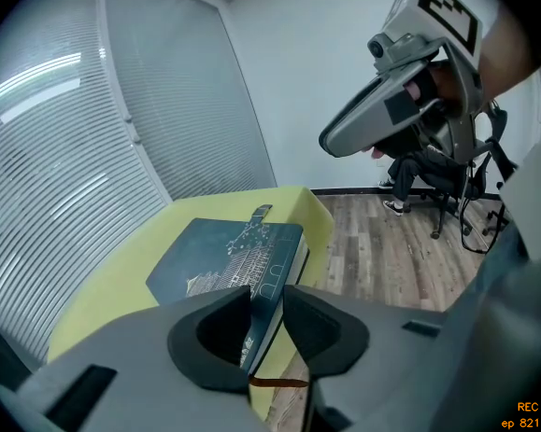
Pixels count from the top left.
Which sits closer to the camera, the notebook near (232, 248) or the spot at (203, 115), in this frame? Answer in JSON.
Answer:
{"estimate": "notebook near (232, 248)"}
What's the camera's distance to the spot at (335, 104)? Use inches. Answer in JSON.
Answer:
{"estimate_in": 37.9}
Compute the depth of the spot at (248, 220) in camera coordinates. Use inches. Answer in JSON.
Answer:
{"estimate_in": 9.7}
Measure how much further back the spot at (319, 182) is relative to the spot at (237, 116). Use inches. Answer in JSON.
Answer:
{"estimate_in": 19.3}
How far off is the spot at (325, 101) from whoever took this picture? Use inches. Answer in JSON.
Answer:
{"estimate_in": 38.3}
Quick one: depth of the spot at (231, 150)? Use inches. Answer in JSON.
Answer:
{"estimate_in": 36.5}
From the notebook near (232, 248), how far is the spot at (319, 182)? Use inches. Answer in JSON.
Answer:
{"estimate_in": 58.0}
